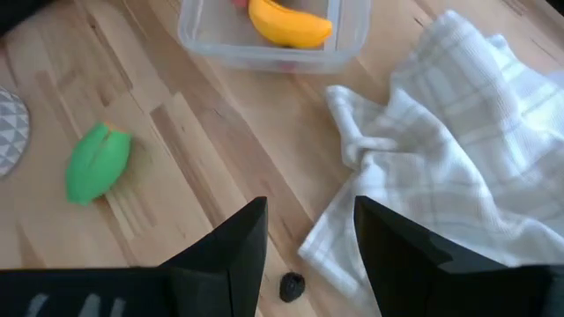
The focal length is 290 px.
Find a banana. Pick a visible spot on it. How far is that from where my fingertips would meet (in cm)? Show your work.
Where the fingertips would meet: pixel (315, 207), depth ≈ 10.9 cm
Banana: pixel (293, 29), depth ≈ 28.5 cm
Forward = object depth - fingertip depth = 28.5 - 10.9 = 17.6 cm
Right of the fingertips ≈ -0.5 cm
Down from the fingertips ≈ -14.8 cm
Total distance = √(forward² + right² + down²) = √(17.6² + (-0.5)² + (-14.8)²) = 23.0 cm
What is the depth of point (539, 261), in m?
0.203
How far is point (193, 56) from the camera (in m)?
0.329
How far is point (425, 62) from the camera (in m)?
0.243
